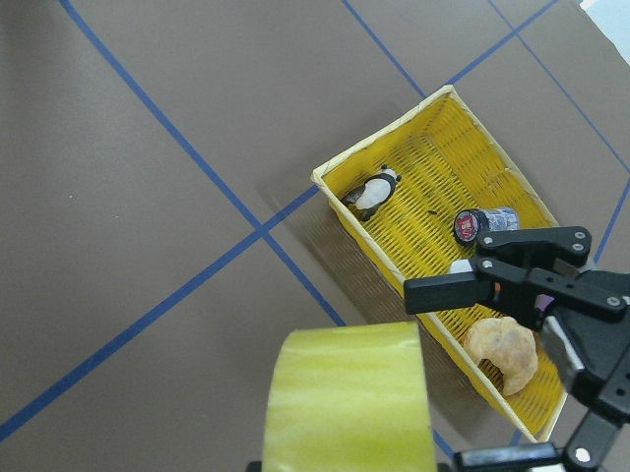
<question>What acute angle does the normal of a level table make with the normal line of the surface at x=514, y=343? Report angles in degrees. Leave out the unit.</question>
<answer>24</answer>
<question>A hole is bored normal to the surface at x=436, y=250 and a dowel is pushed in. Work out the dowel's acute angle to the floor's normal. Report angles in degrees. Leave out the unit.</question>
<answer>3</answer>
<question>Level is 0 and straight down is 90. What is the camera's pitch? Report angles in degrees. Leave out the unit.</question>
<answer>55</answer>
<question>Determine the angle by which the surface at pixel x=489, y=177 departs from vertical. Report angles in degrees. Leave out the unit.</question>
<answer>15</answer>
